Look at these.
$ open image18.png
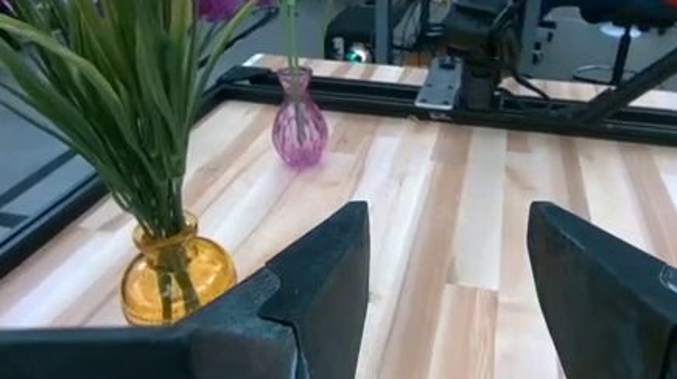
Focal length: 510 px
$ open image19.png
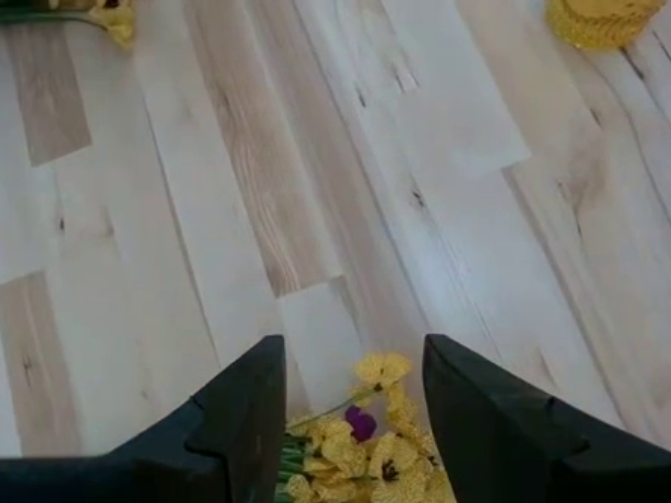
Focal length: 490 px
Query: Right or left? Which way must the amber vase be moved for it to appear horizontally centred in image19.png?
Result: Left
